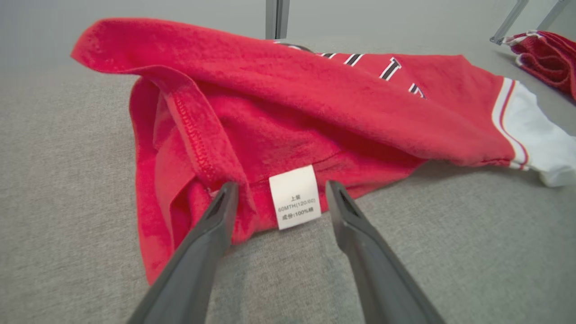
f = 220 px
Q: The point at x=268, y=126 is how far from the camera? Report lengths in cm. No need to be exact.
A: 11 cm
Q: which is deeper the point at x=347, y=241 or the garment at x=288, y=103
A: the garment at x=288, y=103
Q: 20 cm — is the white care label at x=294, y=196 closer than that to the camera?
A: yes
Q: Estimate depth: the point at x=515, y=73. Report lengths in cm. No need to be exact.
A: 34 cm
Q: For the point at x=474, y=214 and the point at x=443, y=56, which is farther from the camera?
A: the point at x=443, y=56
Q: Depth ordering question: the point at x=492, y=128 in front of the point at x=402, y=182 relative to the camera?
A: no
